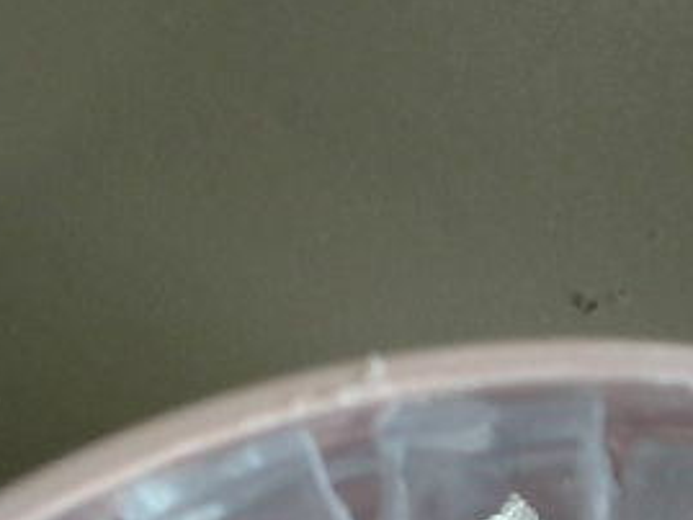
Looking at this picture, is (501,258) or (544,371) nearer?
(544,371)

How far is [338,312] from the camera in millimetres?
199

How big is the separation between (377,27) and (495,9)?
2.1 centimetres

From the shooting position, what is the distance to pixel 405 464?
0.116 meters

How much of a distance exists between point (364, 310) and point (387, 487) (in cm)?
8.3

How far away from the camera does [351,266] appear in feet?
0.655

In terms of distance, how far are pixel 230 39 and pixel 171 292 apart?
4.3cm

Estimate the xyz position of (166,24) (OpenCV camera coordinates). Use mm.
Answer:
(-29, -38, 198)

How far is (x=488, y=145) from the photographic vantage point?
20.4 cm

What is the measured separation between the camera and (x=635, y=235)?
20.6cm

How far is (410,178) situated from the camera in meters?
0.202

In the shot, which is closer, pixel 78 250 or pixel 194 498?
pixel 194 498

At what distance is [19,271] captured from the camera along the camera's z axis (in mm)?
193

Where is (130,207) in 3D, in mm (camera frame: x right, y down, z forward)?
(-35, -8, 196)

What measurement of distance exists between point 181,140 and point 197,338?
0.107ft

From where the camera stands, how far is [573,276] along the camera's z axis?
8.05 inches

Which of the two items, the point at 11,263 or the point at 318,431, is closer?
the point at 318,431

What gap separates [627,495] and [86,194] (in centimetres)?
10.5

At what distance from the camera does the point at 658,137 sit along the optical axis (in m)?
0.208

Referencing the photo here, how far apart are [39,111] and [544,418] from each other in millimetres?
112

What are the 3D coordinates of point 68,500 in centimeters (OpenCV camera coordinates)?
(-2.3, 2.0, 9.6)
